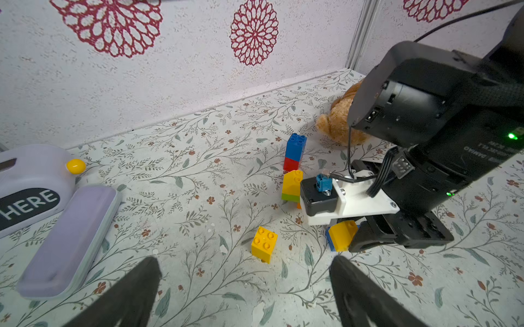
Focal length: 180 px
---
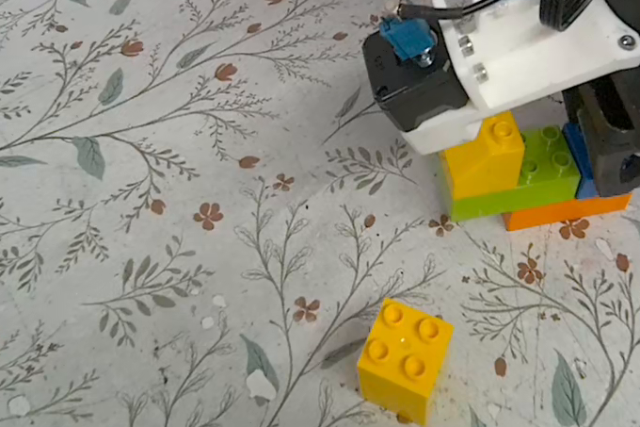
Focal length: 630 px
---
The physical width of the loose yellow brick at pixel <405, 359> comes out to 3.3cm.
